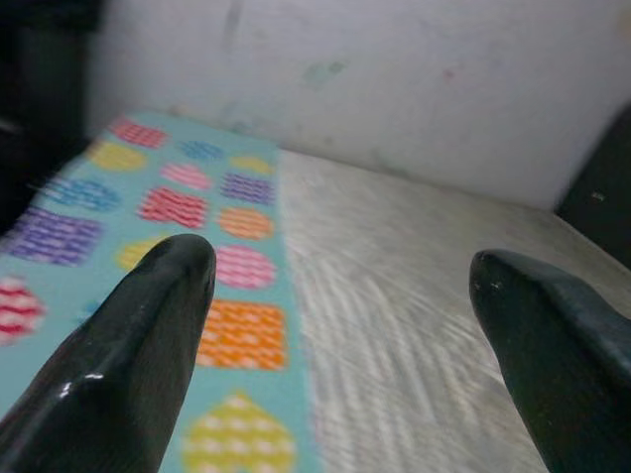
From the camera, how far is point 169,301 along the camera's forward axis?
71mm

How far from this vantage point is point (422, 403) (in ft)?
1.97

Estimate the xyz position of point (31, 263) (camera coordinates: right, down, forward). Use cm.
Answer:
(-43.2, 4.1, 61.5)

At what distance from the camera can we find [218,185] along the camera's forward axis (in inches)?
39.02

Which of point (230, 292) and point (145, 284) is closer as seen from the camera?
point (145, 284)

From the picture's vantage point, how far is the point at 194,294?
85mm

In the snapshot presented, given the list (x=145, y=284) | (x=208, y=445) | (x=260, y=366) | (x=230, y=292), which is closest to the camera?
(x=145, y=284)

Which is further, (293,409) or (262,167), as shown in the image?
(262,167)

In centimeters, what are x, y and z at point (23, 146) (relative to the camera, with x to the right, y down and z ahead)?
(-70.3, -21.7, 97.3)

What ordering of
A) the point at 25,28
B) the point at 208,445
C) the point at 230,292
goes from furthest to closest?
the point at 25,28, the point at 230,292, the point at 208,445

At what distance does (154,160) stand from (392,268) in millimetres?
633

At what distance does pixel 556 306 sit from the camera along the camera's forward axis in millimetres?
71

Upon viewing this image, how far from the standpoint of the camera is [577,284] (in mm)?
75

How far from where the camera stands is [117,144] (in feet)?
3.28

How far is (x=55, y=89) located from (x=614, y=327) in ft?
4.08

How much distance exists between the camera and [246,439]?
47.5 cm

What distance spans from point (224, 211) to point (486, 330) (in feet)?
2.76

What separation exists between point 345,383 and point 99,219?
533mm

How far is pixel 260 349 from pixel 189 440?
0.553ft

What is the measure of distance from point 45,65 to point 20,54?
8.0cm

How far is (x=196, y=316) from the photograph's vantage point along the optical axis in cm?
8.8

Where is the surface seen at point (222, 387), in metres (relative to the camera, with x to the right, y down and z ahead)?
(-0.121, 0.197, 0.527)

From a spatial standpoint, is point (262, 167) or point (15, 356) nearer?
point (15, 356)
